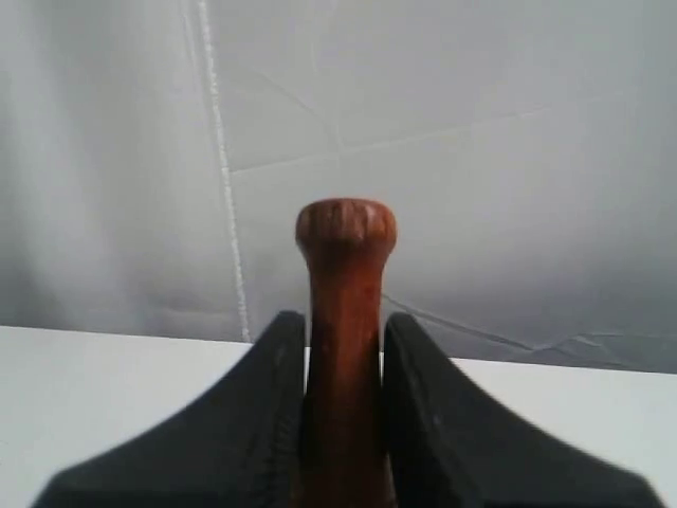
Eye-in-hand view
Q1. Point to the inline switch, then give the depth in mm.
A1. No inline switch in view, so I can't say.

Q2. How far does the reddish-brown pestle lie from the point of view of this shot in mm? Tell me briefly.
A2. The reddish-brown pestle appears at a camera distance of 111 mm.

